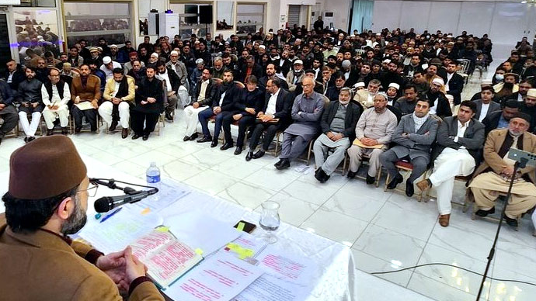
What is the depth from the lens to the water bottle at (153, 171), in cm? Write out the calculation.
Edges: (152, 162), (152, 184)
True size across the line of sight ~ 12.8 cm
Size in the image = 184 - 162 = 22 px
Focal length ~ 410 px
Depth = focal length * true size / size in the image = 410 * 12.8 / 22 = 238.5 cm
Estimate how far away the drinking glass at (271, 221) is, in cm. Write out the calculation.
Edges: (273, 201), (267, 242)
True size across the line of sight ~ 19.9 cm
Size in the image = sqrt((273 - 267)**2 + (242 - 201)**2) = 41 px
Depth = focal length * true size / size in the image = 410 * 19.9 / 41 = 199.0 cm
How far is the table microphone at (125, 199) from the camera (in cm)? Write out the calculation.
Edges: (93, 203), (158, 192)
True size across the line of sight ~ 27.6 cm
Size in the image = sqrt((158 - 93)**2 + (203 - 192)**2) = 66 px
Depth = focal length * true size / size in the image = 410 * 27.6 / 66 = 171.5 cm
